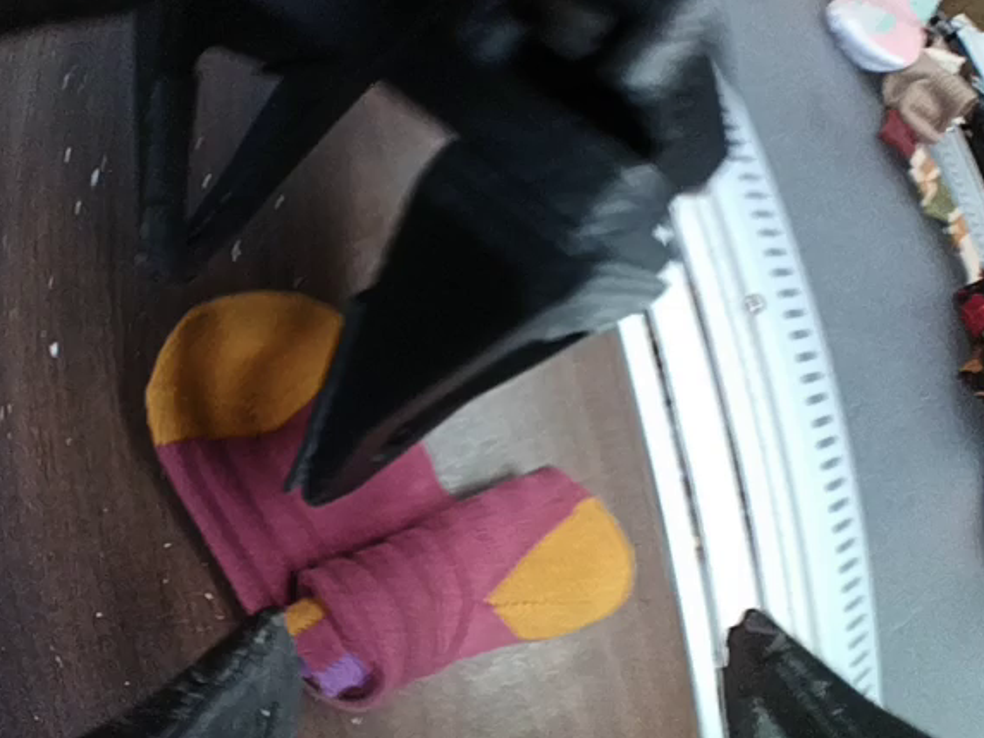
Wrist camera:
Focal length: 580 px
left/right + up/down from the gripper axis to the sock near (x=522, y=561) right 0.3 centimeters, then down 3.4 centimeters
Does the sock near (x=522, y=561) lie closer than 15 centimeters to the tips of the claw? yes
